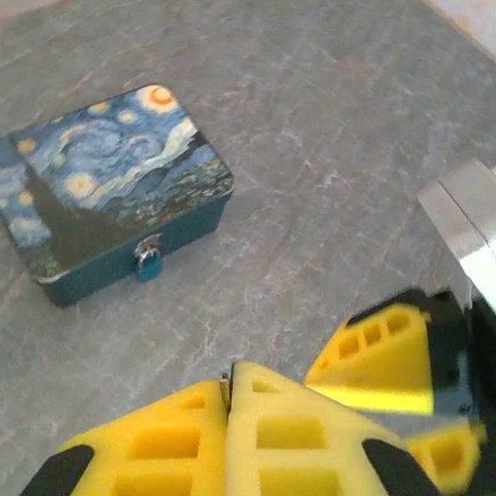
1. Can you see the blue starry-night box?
yes
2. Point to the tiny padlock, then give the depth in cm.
(147, 260), 37.4 cm
